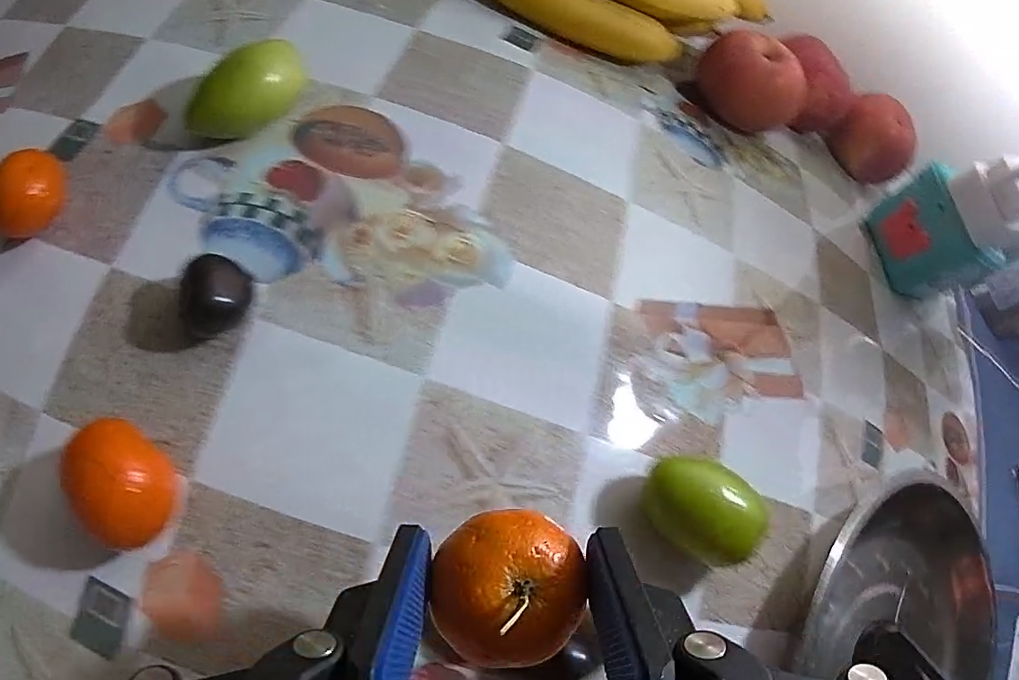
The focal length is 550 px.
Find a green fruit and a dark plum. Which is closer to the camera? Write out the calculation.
Green fruit: pixel (704, 509), depth ~ 18.8 cm
Dark plum: pixel (212, 298), depth ~ 16.3 cm
Depths: 16.3 < 18.8
Closer to the camera: dark plum
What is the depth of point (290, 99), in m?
0.20
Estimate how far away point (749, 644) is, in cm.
21.2
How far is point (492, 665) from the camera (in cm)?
11.5
